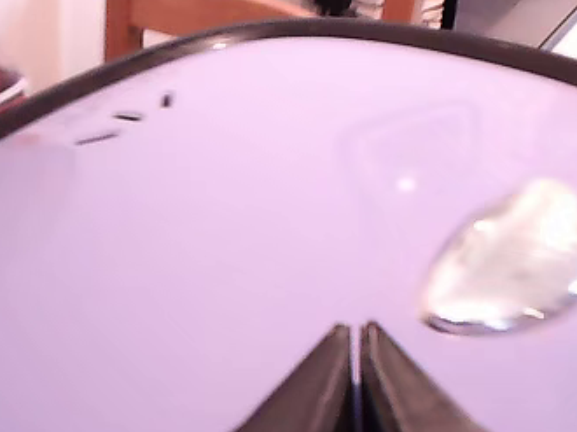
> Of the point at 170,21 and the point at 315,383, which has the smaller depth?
the point at 315,383
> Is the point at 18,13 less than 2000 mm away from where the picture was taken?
yes
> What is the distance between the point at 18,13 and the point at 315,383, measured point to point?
846 mm
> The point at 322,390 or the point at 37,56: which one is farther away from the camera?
the point at 37,56
